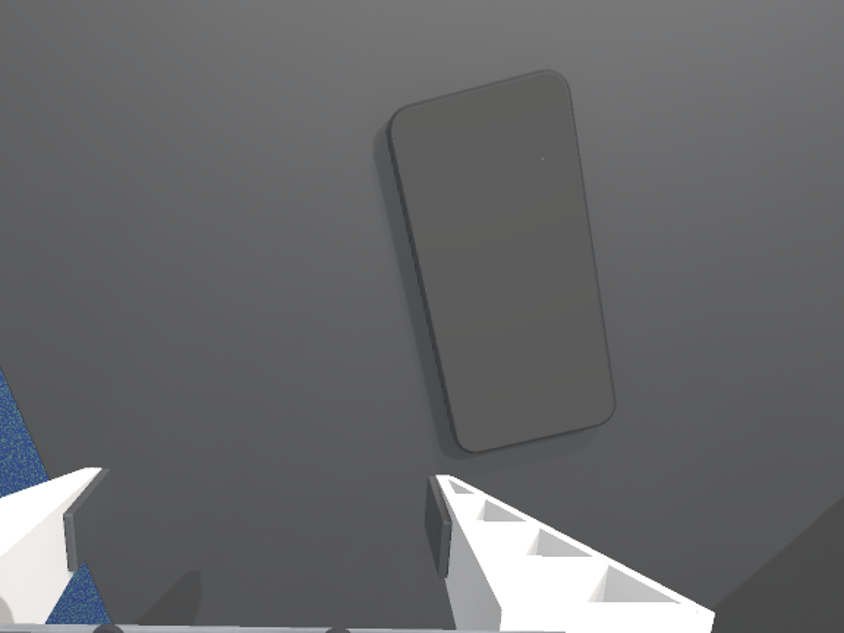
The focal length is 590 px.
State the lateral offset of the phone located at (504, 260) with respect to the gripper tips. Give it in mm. Right 87 millimeters.
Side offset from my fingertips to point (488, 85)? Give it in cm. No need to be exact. Right 8 centimeters.
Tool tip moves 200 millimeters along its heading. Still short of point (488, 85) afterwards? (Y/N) N.
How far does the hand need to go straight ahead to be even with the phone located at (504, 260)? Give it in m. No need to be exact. 0.10 meters.
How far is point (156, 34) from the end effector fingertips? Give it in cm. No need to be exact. 19 centimeters.
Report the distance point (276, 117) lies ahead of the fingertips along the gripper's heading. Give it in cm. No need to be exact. 11 centimeters.
